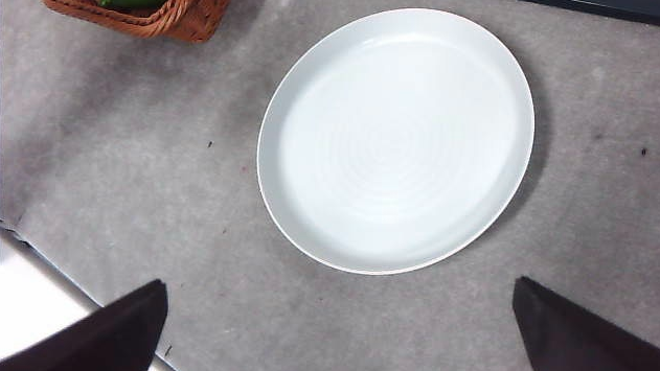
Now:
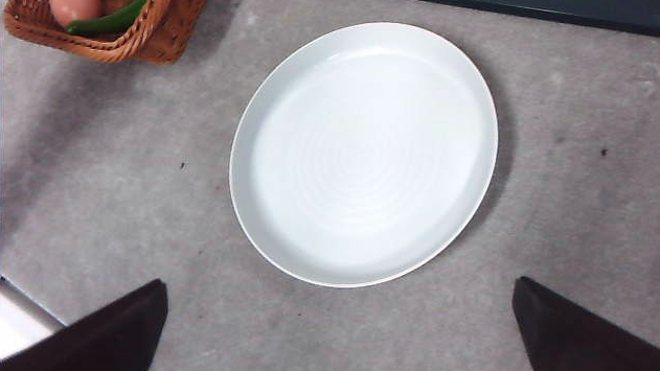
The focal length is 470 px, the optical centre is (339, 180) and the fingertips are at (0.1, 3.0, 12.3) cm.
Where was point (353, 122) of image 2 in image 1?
[383, 109]
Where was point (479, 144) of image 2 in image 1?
[513, 138]
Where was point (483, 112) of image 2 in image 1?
[518, 105]
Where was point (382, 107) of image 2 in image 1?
[414, 95]
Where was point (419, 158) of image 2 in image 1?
[450, 149]
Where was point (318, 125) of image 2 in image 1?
[348, 111]
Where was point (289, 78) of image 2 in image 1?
[321, 62]
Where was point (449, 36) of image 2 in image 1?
[487, 25]
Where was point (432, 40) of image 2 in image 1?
[469, 28]
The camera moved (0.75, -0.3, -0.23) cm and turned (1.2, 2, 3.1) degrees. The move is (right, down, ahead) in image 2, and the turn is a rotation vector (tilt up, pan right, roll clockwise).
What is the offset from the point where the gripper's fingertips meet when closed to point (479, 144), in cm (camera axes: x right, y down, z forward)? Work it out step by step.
Match in image 1: (513, 138)
Lens distortion: small
Corrected for the turn = (513, 138) rotated by (-1.2, -2, -3.1) degrees = (492, 140)
Shift in x = 492 - 479 = 13 px
Pixels from centre = 492 - 339 = 153 px
Depth = (focal length · move right - pixels from centre · move ahead) / shift = (470 · 0.75 - 153 · (-0.23)) / 13 = (352.5 - (-35.19)) / 13 = 387.69 / 13 = 29.8 cm
Right of the camera = (x - centre x) · depth / focal length = (479 - 339) · 29.8 / 470 = 8.9 cm
Down from the camera = (y - centre y) · depth / focal length = (144 - 180) · 29.8 / 470 = -2.3 cm
Offset = (right, down, depth) - fingertips = (8.9, -2.3, 29.8) - (0.1, 3.0, 12.3) = (8.8, -5.3, 17.5) cm
Between the fingers? no
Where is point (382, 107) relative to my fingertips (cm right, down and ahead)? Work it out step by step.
Match in image 1: (414, 95)
Lens distortion: small
Corrected for the turn = (414, 95) rotated by (-1.2, -2, -3.1) degrees = (393, 102)
Shift in x = 393 - 382 = 11 px
Pixels from centre = 393 - 339 = 54 px
Depth = (focal length · move right - pixels from centre · move ahead) / shift = (470 · 0.75 - 54 · (-0.23)) / 11 = (352.5 - (-12.42)) / 11 = 364.92 / 11 = 33.2 cm
Right of the camera = (x - centre x) · depth / focal length = (382 - 339) · 33.2 / 470 = 3.0 cm
Down from the camera = (y - centre y) · depth / focal length = (107 - 180) · 33.2 / 470 = -5.2 cm
Offset = (right, down, depth) - fingertips = (3.0, -5.2, 33.2) - (0.1, 3.0, 12.3) = (2.9, -8.2, 20.9) cm
Between the fingers? no
